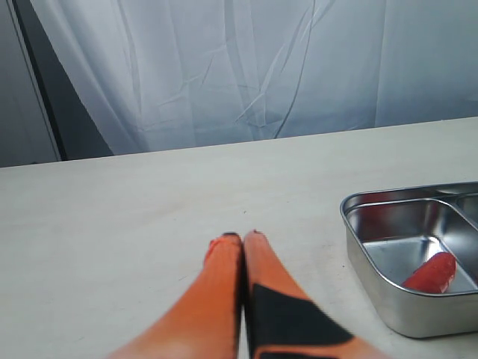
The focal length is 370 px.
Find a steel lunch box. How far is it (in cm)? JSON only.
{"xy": [433, 318], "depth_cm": 29.7}
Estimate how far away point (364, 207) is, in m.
0.412
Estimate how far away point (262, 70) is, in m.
0.751
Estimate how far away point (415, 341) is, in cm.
31.8
